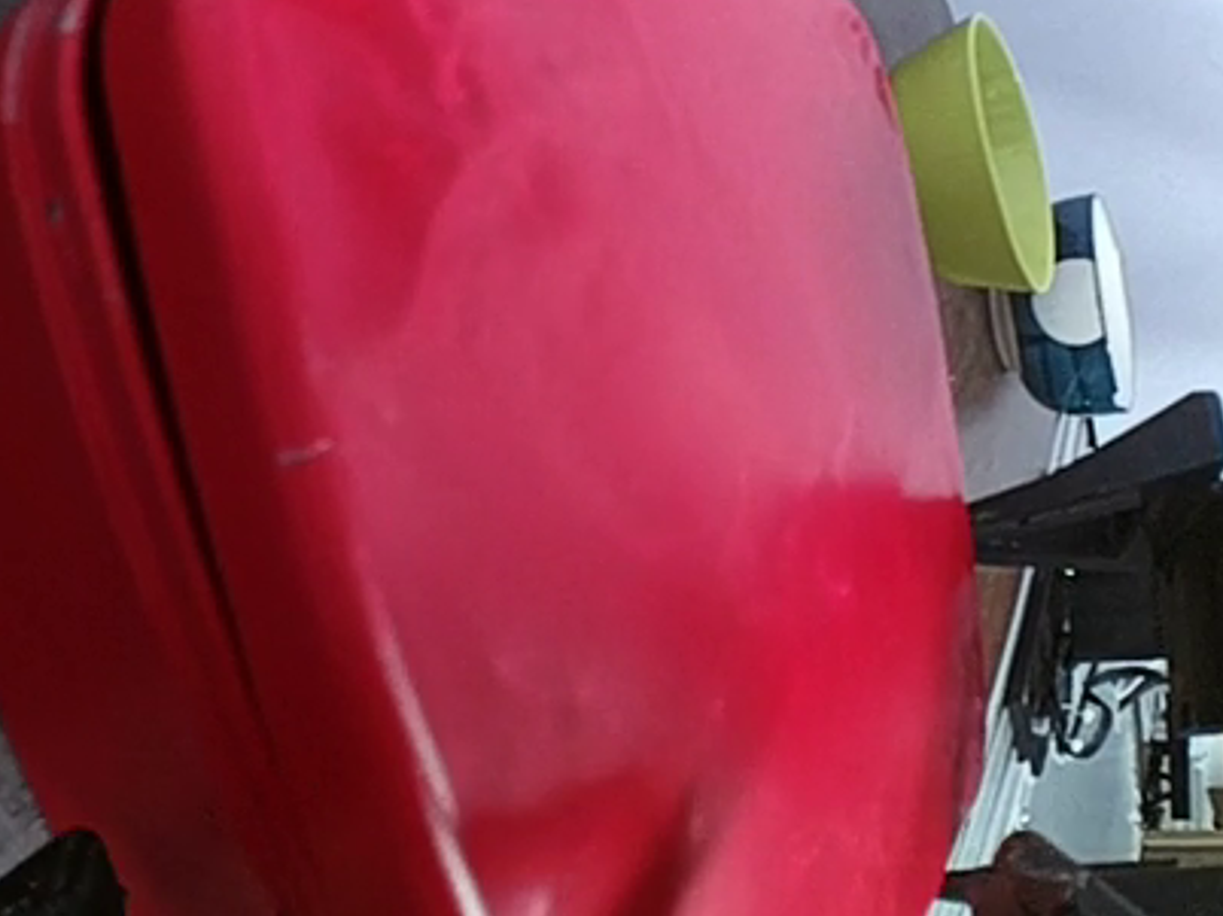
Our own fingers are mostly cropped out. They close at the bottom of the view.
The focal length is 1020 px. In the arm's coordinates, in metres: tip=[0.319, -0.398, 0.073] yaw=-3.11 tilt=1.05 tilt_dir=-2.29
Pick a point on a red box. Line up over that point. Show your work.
Red box: at (403, 296)
Going straight down, the gripper lands at: (552, 903)
Error right in the image ≈ -0.030 m
Error up in the image ≈ 0.053 m
Image right, in the arm's axes = (cos(yaw), sin(yaw)) = (cos(-3.11), sin(-3.11)) = (-1.000, -0.032)
Image up, in the arm's axes = (-sin(yaw), cos(yaw)) = (0.032, -1.000)
Move = error right × image right + error up × image up = -0.030 × (-1.000, -0.032) + 0.053 × (0.032, -1.000) = (0.032, -0.052) m
Target = tip + move = (0.319, -0.398) + (0.032, -0.052) = (0.351, -0.450) m
Length of the move = √(0.032² + (-0.052)²) = 0.061 m
Lined up before the move (within 0.02 m)? 0.061 ≥ 0.02, so no
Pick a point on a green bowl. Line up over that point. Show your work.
Green bowl: at (962, 101)
Going straight down, the gripper lands at: (552, 903)
Error right in the image ≈ 0.240 m
Error up in the image ≈ 0.207 m
Image right, in the arm's axes = (cos(yaw), sin(yaw)) = (cos(-3.11), sin(-3.11)) = (-1.000, -0.032)
Image up, in the arm's axes = (-sin(yaw), cos(yaw)) = (0.032, -1.000)
Move = error right × image right + error up × image up = 0.240 × (-1.000, -0.032) + 0.207 × (0.032, -1.000) = (-0.233, -0.215) m
Target = tip + move = (0.319, -0.398) + (-0.233, -0.215) = (0.086, -0.613) m
Length of the move = √((-0.233)² + (-0.215)²) = 0.317 m
Lined up before the move (within 0.02 m)? 0.317 ≥ 0.02, so no
